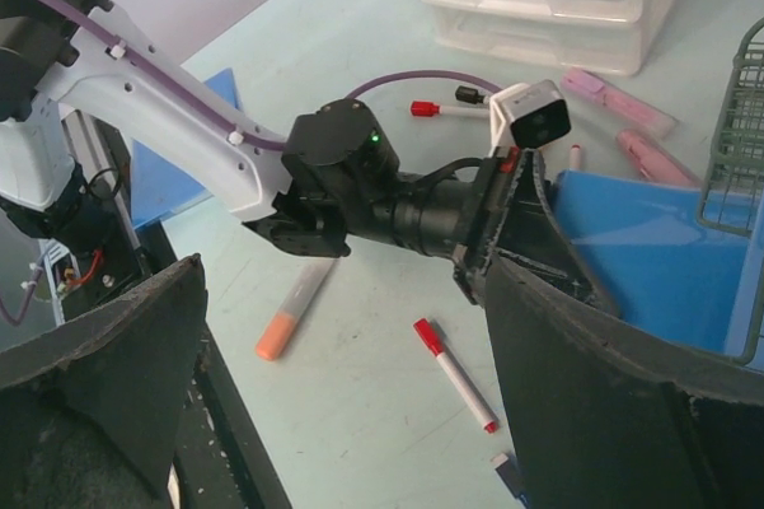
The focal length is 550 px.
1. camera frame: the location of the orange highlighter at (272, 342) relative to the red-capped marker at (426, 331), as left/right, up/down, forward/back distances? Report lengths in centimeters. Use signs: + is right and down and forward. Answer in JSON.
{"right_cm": -13.5, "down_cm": 2.1, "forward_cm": 4.4}
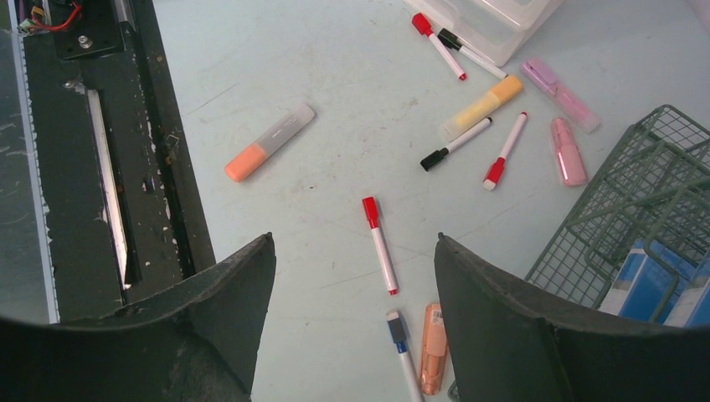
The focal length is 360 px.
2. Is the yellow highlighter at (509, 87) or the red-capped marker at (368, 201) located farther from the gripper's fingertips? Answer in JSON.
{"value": "yellow highlighter"}
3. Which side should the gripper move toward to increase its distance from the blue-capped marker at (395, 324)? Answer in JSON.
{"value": "left"}
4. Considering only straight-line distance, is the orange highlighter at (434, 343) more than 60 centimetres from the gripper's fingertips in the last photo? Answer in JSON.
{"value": false}
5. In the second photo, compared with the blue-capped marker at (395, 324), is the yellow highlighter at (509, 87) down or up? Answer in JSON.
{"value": "up"}
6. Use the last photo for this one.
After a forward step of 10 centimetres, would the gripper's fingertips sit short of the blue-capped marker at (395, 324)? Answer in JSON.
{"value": false}
